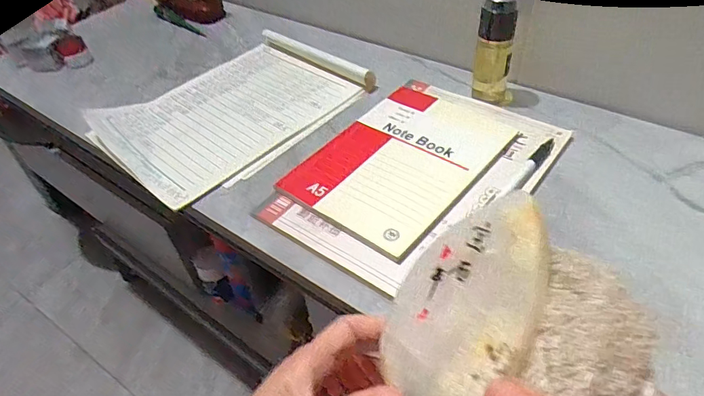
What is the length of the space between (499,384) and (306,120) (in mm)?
396

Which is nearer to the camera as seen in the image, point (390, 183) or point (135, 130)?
point (390, 183)

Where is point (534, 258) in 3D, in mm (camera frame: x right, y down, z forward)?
(82, 27, 213)

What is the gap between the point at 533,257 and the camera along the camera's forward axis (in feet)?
0.70

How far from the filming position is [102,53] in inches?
28.81

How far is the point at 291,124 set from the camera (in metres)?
0.53

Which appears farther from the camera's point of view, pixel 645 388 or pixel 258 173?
pixel 258 173

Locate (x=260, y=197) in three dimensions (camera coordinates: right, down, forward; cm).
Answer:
(-8.3, 0.0, 43.7)

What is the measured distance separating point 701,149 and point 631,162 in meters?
0.07

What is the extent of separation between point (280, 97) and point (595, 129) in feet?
1.12

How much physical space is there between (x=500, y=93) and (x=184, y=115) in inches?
14.22

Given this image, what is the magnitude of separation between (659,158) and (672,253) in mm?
114

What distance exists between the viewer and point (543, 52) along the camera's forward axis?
521mm

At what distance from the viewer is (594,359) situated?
0.18 meters

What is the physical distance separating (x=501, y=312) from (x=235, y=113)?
1.387ft

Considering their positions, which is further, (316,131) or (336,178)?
(316,131)

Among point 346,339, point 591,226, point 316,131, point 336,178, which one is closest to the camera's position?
point 346,339

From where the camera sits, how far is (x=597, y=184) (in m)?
0.42

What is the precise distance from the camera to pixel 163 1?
31.53 inches

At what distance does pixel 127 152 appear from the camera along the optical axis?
51.7 cm

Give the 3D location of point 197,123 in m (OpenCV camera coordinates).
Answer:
(-0.178, -0.086, 0.550)

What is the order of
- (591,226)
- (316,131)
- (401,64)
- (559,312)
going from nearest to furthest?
(559,312) < (591,226) < (316,131) < (401,64)

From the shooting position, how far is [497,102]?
1.703ft
